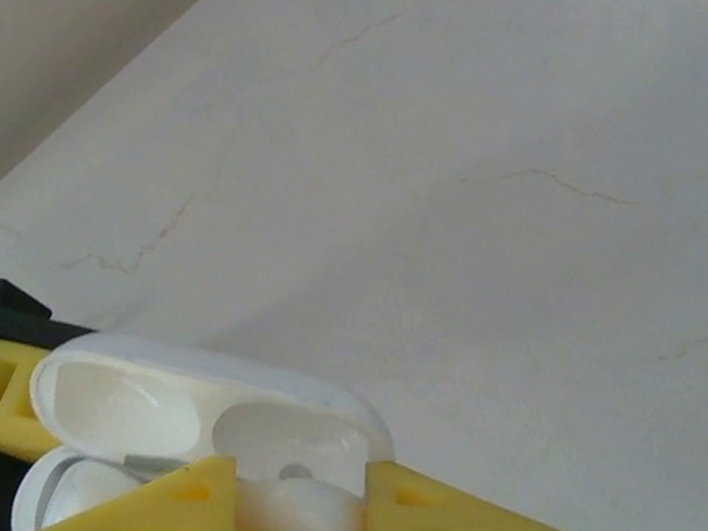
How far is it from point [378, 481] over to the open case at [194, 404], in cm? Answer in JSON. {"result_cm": 3.1}
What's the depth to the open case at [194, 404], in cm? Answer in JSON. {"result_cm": 9.7}
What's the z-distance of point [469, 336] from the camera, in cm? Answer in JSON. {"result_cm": 42.8}
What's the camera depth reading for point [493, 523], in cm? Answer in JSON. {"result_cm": 7.3}
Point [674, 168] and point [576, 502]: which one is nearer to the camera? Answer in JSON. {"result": "point [576, 502]"}
